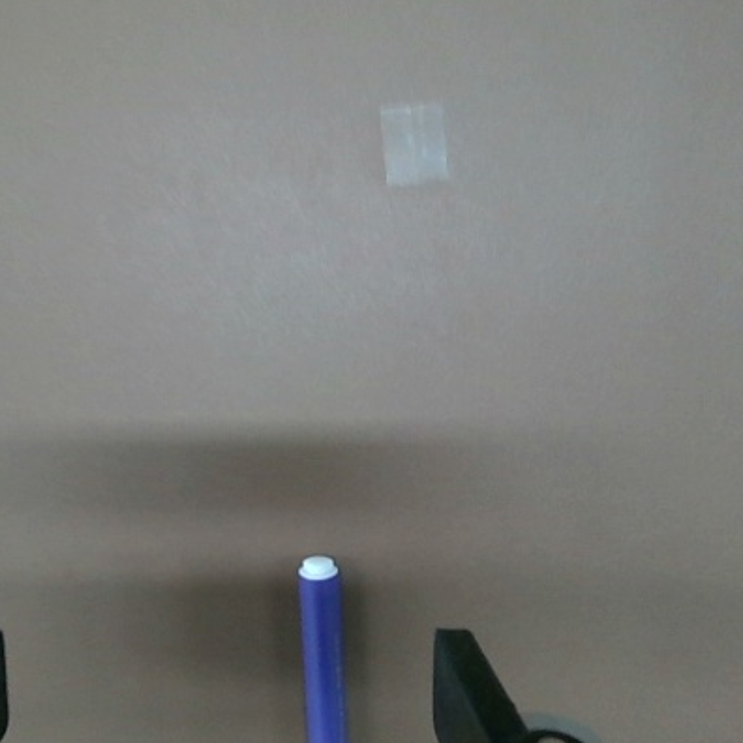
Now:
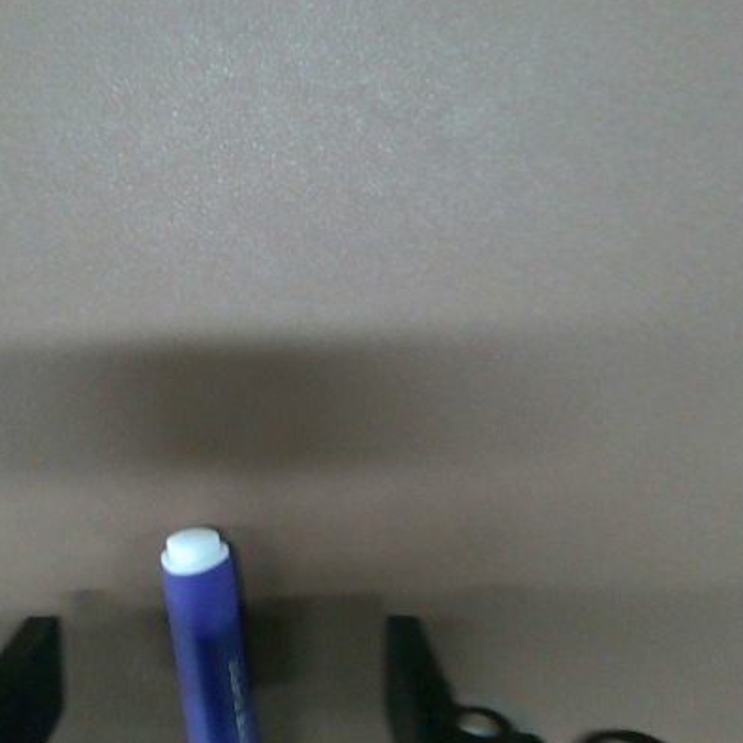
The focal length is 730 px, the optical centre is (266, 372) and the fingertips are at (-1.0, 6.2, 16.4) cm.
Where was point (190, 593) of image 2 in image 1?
[315, 591]
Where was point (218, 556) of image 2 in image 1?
[332, 572]
